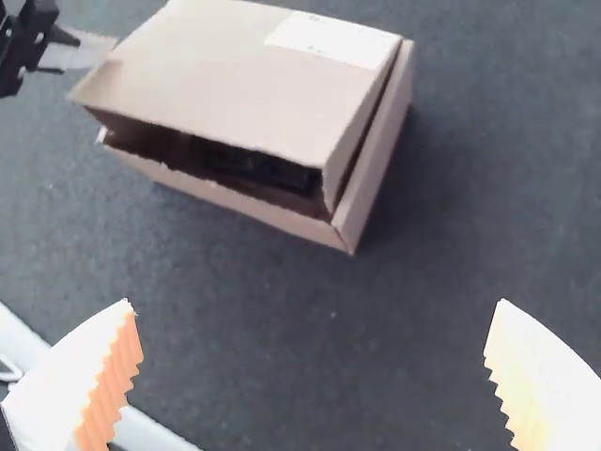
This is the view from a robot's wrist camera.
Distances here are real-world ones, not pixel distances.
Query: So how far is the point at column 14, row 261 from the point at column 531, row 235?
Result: 17.3 in
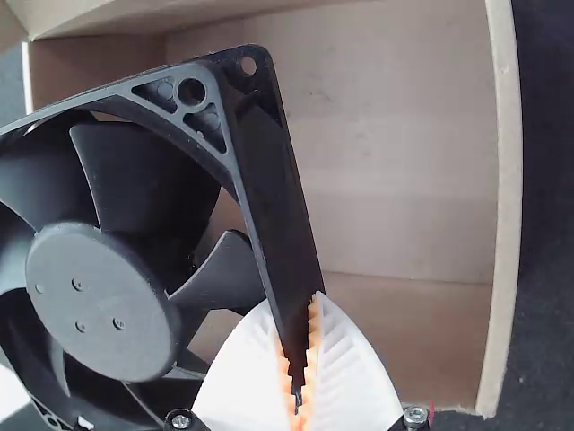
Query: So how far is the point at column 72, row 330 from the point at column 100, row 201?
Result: 1.9 in
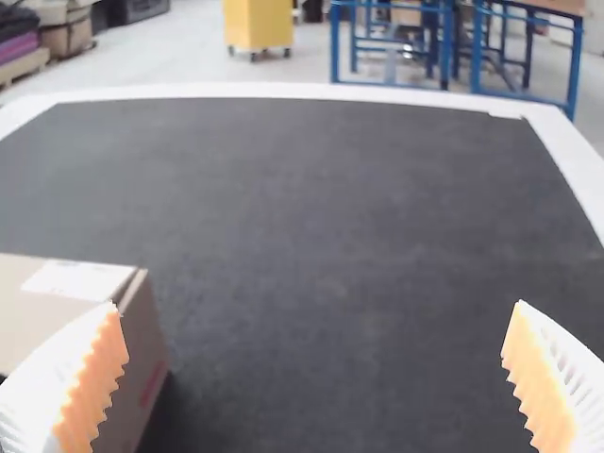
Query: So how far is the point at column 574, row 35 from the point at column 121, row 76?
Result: 156.5 in
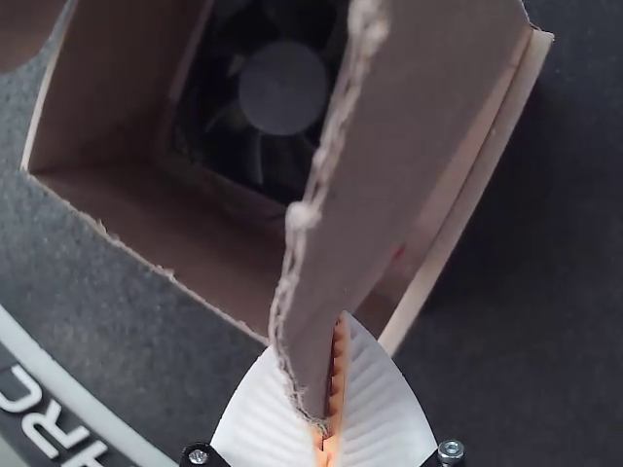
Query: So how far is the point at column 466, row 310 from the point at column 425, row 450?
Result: 5.4 in
